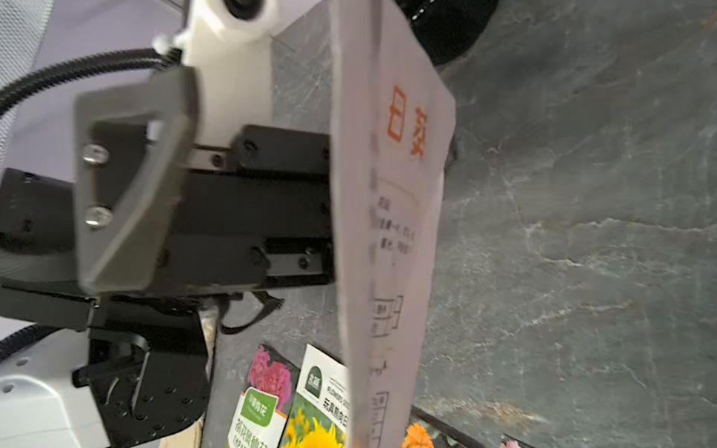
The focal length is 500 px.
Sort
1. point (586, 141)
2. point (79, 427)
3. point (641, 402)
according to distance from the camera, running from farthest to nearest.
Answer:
point (586, 141)
point (79, 427)
point (641, 402)

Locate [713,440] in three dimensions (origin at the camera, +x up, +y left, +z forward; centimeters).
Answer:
(-8.1, -14.1, 19.6)

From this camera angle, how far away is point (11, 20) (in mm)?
569

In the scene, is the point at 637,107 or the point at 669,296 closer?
the point at 669,296

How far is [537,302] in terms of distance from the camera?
0.279m

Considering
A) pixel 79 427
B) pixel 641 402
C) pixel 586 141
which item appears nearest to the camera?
pixel 641 402

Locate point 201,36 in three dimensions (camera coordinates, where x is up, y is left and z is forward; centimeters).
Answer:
(6.6, 6.1, 19.9)

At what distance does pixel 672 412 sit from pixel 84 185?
24.2 cm

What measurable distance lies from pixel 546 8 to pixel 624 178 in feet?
0.455

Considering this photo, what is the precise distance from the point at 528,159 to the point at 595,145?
4.2 centimetres

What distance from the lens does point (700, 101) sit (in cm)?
24.9

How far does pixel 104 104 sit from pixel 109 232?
1.40 inches

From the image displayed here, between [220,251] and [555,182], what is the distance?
201mm

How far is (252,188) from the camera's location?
0.197 metres

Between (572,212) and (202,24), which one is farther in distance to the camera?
(572,212)

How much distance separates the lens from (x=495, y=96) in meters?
0.361

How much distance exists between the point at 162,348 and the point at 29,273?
0.071m

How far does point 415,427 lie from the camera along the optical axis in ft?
1.027

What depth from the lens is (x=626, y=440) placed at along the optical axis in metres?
0.221

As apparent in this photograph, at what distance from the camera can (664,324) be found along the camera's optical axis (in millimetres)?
226

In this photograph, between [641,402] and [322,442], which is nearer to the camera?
[641,402]

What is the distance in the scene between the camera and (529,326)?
278 mm

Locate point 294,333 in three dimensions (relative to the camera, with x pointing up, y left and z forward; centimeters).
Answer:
(-10.2, 6.3, 47.7)
